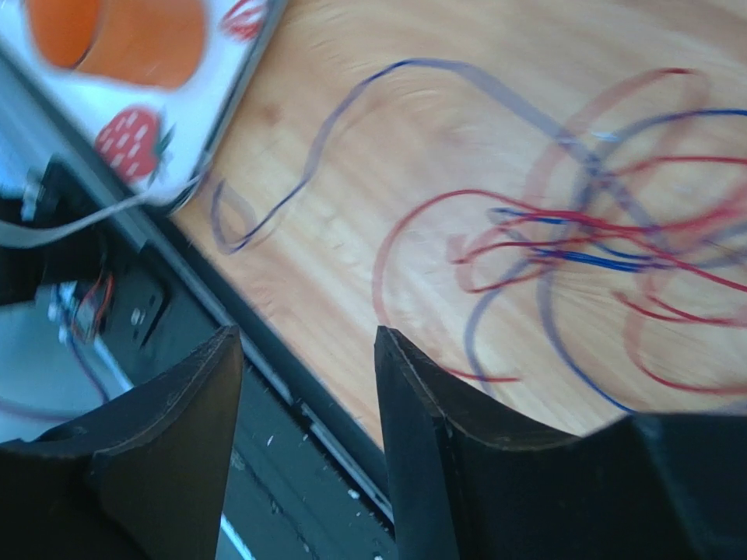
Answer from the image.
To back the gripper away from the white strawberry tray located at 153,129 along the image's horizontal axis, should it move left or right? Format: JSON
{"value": "right"}
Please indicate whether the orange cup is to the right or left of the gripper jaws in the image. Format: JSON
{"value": "left"}
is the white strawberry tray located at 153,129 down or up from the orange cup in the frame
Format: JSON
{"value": "down"}
